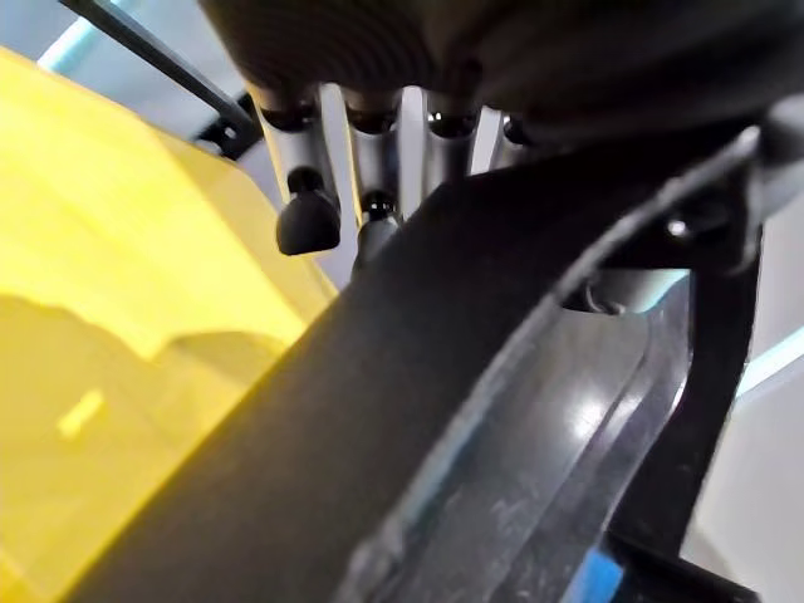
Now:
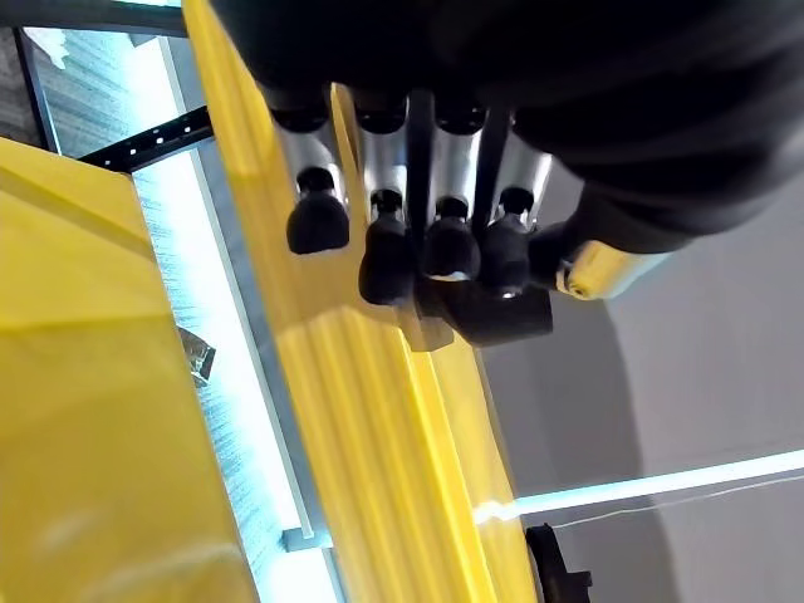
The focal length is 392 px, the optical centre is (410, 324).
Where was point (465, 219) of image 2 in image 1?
moved
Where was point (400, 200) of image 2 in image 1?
moved
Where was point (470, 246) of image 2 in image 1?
moved
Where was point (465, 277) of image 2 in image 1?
moved
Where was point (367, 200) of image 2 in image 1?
on the gripper
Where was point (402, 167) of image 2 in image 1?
moved
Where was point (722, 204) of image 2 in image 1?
on the gripper
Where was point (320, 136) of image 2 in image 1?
on the gripper
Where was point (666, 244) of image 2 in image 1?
on the gripper
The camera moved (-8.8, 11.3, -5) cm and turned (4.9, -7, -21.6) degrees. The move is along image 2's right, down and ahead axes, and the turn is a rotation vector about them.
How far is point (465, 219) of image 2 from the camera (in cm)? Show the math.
Same point in image 1: it moved, so can't triangulate
Depth by eye ≈ 10.4 cm
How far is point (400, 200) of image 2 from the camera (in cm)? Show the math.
Same point in image 1: it moved, so can't triangulate
Depth by eye ≈ 11.0 cm
